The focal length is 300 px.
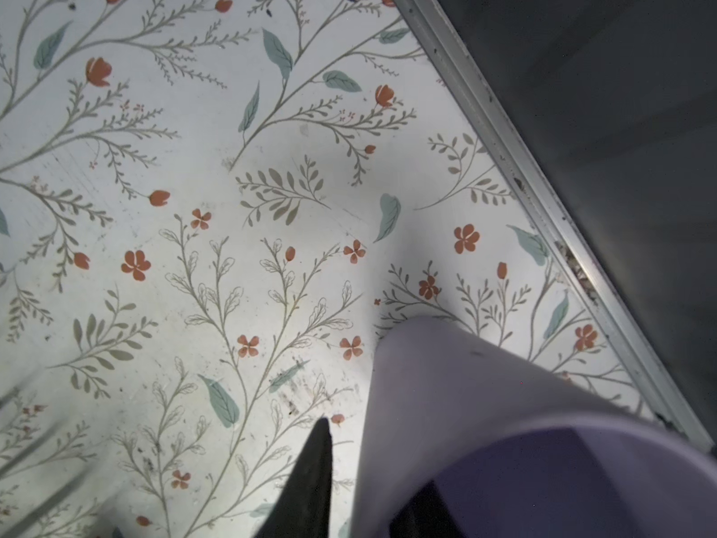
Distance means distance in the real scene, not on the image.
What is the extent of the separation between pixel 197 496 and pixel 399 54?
279mm

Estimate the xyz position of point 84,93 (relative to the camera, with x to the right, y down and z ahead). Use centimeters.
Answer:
(-15.9, -9.5, 17.3)

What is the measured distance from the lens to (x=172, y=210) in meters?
0.18

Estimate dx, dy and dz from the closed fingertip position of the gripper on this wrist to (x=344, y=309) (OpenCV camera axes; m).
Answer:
(-0.008, -0.025, 0.089)

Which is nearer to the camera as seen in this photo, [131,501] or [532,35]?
[532,35]

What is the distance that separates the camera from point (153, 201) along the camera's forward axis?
0.18m

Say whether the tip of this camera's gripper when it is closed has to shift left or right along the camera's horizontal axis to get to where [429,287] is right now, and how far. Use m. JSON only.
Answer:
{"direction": "right", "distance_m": 0.044}

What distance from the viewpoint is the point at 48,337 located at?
0.18 metres

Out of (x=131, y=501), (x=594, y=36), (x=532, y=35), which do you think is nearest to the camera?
(x=594, y=36)

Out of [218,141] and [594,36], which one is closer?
[594,36]

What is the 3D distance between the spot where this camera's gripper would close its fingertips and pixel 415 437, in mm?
35

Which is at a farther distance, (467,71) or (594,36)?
(467,71)

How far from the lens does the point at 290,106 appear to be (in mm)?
176

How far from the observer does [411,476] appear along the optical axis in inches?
2.29

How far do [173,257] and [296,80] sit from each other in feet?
0.40

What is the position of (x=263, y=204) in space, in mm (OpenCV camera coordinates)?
(-56, -36, 180)

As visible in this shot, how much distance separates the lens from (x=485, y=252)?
0.605ft

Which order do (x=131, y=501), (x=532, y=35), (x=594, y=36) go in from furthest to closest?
(x=131, y=501), (x=532, y=35), (x=594, y=36)

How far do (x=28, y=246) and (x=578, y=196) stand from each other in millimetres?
349

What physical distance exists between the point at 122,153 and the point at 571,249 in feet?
1.02

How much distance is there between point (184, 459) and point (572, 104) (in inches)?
11.90

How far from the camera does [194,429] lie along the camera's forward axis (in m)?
0.19

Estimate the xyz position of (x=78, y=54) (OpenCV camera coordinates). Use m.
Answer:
(-0.161, -0.116, 0.171)

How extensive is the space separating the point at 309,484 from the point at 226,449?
153mm

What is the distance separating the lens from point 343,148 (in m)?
0.18

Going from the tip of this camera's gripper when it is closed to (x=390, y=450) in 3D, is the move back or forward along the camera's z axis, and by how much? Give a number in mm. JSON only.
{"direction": "back", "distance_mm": 26}

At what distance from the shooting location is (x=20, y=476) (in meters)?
0.18
